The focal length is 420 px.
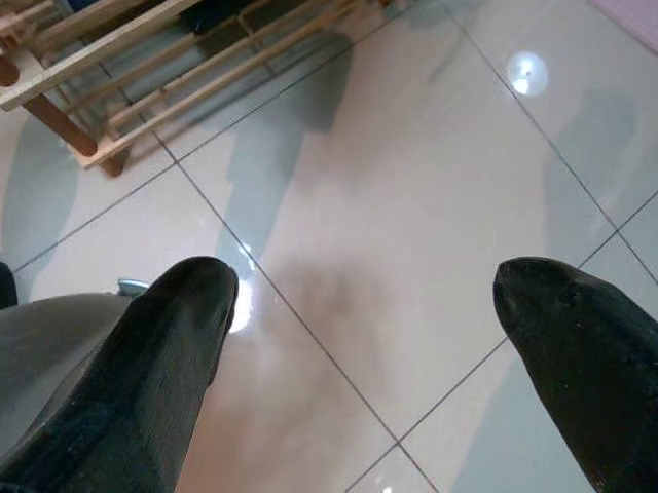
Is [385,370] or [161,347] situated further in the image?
[385,370]

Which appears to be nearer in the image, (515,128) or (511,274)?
(511,274)

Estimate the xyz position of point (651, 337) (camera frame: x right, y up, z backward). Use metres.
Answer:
(0.049, -0.014, -0.062)

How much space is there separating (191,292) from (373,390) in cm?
55.7

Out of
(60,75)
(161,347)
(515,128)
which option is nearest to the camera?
(161,347)

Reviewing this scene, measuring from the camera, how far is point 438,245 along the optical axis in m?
0.619

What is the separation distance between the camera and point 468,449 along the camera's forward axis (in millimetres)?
587

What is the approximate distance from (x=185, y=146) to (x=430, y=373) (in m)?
0.479

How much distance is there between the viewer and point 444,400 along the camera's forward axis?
23.26 inches

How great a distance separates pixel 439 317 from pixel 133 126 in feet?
1.665

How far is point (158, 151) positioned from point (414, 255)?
0.394 meters

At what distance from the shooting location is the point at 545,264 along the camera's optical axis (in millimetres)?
86

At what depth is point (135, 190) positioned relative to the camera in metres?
0.574

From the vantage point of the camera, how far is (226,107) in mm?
606

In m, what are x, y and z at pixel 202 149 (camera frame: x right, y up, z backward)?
(-0.177, 0.131, -0.595)

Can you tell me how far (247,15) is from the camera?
1.969 feet

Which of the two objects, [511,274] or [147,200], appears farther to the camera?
[147,200]

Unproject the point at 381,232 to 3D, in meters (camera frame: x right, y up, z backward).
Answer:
(0.081, 0.013, -0.609)

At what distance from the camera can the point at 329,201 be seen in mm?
606

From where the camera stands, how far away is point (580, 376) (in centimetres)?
7.2

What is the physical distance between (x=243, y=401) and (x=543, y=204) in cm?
54.0

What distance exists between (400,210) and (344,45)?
10.53 inches

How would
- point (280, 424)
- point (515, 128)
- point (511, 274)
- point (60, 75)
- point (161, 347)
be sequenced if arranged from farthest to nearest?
point (515, 128), point (280, 424), point (60, 75), point (511, 274), point (161, 347)
